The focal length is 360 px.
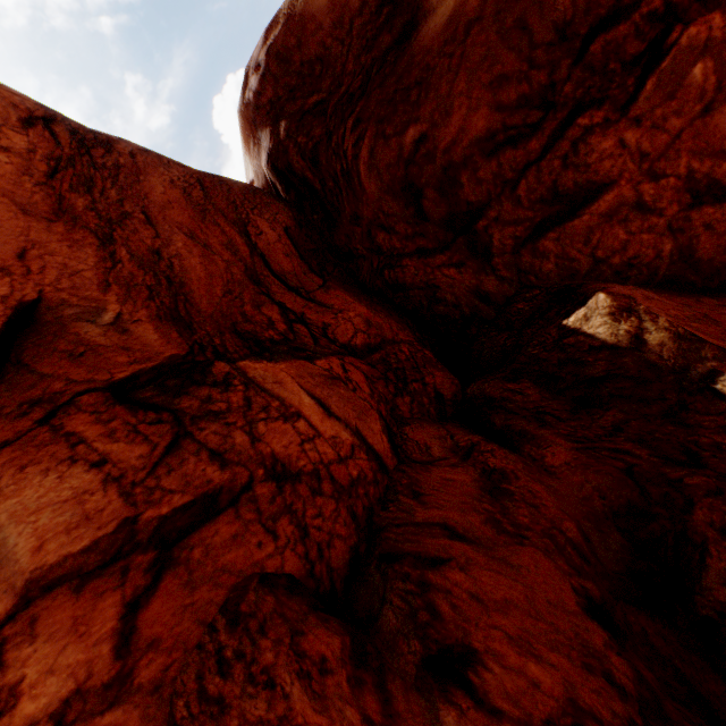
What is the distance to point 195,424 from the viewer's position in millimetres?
4625

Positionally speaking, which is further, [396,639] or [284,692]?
[396,639]

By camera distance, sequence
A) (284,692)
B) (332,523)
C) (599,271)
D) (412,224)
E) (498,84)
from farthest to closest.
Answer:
(412,224), (599,271), (498,84), (332,523), (284,692)

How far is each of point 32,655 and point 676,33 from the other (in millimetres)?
10913

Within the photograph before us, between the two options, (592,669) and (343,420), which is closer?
(592,669)

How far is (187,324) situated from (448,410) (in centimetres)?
574

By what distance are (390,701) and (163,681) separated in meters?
1.86

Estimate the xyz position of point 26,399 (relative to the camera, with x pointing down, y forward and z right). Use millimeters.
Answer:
(446, 4395, -4072)

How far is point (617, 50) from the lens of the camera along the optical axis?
6.03 m

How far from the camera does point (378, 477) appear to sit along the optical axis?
222 inches

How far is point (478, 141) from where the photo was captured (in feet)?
25.5

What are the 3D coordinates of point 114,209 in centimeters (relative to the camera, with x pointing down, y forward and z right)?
(-302, 714, -490)

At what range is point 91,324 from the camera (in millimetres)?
5402

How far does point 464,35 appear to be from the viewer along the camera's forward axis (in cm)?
745

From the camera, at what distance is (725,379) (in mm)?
5258

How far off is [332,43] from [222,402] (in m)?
10.2

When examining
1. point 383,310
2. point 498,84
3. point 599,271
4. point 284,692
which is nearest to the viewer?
point 284,692

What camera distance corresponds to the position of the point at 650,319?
19.6ft

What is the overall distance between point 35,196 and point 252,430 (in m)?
5.87

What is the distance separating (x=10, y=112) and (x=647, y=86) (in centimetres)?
1122

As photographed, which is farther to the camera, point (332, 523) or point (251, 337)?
point (251, 337)

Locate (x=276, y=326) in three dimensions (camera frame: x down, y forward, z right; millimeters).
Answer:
(-716, 7051, -1686)

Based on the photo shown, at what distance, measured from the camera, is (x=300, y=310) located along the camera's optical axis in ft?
26.4
